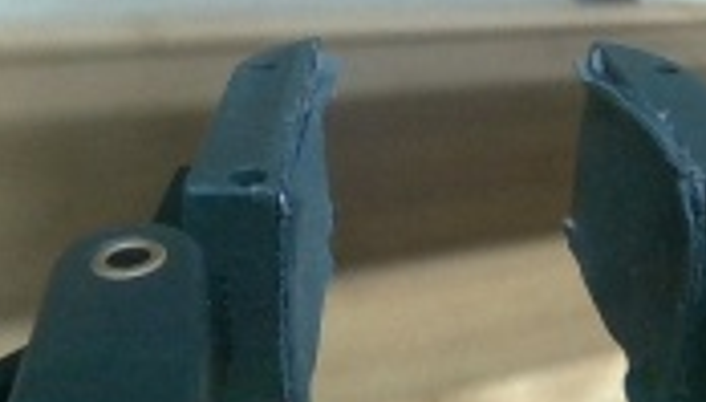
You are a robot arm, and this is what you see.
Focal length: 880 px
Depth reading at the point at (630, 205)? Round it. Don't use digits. nine centimetres
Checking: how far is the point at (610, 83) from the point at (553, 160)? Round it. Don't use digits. twenty-nine centimetres
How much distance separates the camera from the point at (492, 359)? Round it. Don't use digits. twenty-nine centimetres
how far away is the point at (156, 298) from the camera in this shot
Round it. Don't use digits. seven centimetres
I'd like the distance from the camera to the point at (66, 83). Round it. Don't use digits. thirty-five centimetres
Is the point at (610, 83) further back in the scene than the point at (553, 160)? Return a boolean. false
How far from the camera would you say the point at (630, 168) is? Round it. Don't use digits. nine centimetres
